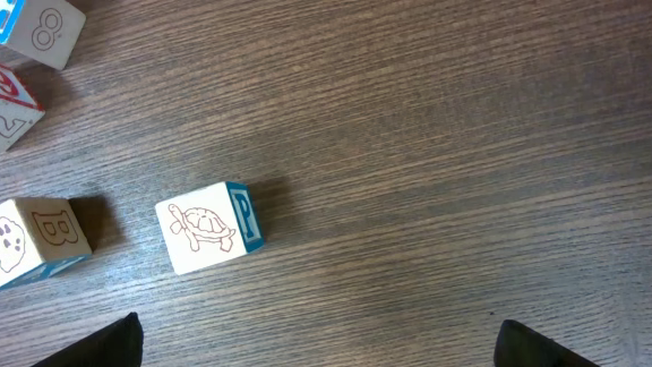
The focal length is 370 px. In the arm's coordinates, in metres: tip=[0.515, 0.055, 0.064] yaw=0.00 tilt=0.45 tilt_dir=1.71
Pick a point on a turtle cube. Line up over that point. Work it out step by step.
Turtle cube: at (207, 216)
Going straight down, the gripper lands at: (330, 282)
Offset right in the image: about -0.047 m
Offset up in the image: about 0.030 m
Image right, in the arm's axes = (cos(yaw), sin(yaw)) = (cos(0.00), sin(0.00)) = (1.000, 0.000)
Image up, in the arm's axes = (-sin(yaw), cos(yaw)) = (0.000, 1.000)
Move = offset right * image right + offset up * image up = -0.047 * (1.000, 0.000) + 0.030 * (0.000, 1.000) = (-0.047, 0.030) m
Goal = tip + move = (0.515, 0.055) + (-0.047, 0.030) = (0.468, 0.085) m
Distance to move = sqrt((-0.047)^2 + 0.030^2) = 0.056 m
Lined up already (within 0.02 m)? 0.056 >= 0.02, so no
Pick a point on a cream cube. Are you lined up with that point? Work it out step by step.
Cream cube: at (24, 239)
Going straight down, the gripper lands at: (330, 282)
Offset right in the image: about -0.125 m
Offset up in the image: about 0.019 m
Image right, in the arm's axes = (cos(yaw), sin(yaw)) = (cos(0.00), sin(0.00)) = (1.000, 0.000)
Image up, in the arm's axes = (-sin(yaw), cos(yaw)) = (0.000, 1.000)
Move = offset right * image right + offset up * image up = -0.125 * (1.000, 0.000) + 0.019 * (0.000, 1.000) = (-0.125, 0.019) m
Goal = tip + move = (0.515, 0.055) + (-0.125, 0.019) = (0.390, 0.074) m
Distance to move = sqrt((-0.125)^2 + 0.019^2) = 0.126 m
Lined up (within 0.02 m)? 0.126 >= 0.02, so no
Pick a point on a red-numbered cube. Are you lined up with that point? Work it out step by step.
Red-numbered cube: at (1, 109)
Going straight down, the gripper lands at: (330, 282)
Offset right in the image: about -0.147 m
Offset up in the image: about 0.076 m
Image right, in the arm's axes = (cos(yaw), sin(yaw)) = (cos(0.00), sin(0.00)) = (1.000, 0.000)
Image up, in the arm's axes = (-sin(yaw), cos(yaw)) = (0.000, 1.000)
Move = offset right * image right + offset up * image up = -0.147 * (1.000, 0.000) + 0.076 * (0.000, 1.000) = (-0.147, 0.076) m
Goal = tip + move = (0.515, 0.055) + (-0.147, 0.076) = (0.368, 0.131) m
Distance to move = sqrt((-0.147)^2 + 0.076^2) = 0.165 m
Lined up (within 0.02 m)? 0.165 >= 0.02, so no
